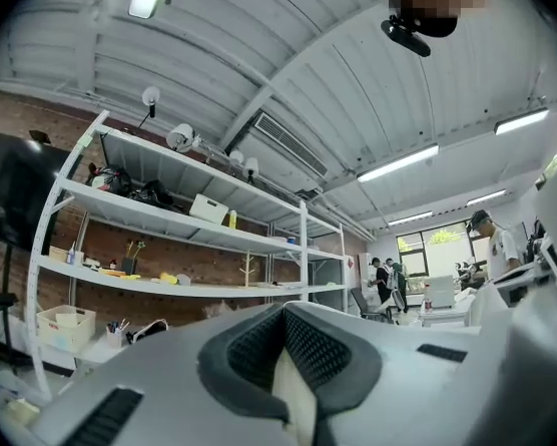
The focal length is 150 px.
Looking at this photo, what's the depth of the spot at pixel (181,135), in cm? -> about 98.6 cm
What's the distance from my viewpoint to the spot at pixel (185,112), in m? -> about 1.431 m
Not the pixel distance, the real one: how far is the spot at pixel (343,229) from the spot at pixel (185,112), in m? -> about 4.118 m
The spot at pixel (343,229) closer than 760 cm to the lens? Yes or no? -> yes
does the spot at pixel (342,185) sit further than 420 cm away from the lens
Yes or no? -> no
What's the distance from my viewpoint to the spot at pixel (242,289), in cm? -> about 96.7 cm
